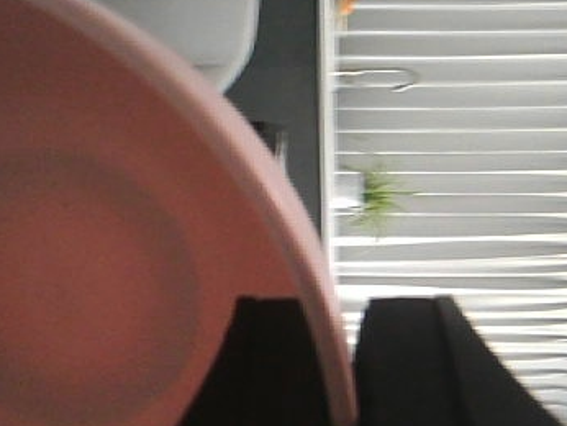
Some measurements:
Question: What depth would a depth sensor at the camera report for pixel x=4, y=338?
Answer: Its depth is about 16.4 centimetres.

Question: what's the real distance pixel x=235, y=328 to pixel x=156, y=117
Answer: Approximately 4.6 centimetres.

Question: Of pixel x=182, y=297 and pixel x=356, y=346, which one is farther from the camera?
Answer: Probably pixel x=182, y=297.

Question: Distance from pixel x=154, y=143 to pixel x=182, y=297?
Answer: About 3.3 centimetres apart.

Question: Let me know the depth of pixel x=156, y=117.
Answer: I'd say 13.4 centimetres.

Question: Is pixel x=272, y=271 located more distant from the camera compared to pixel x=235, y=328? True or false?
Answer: True

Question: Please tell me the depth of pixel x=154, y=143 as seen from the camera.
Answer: The camera is 14.0 centimetres from pixel x=154, y=143.

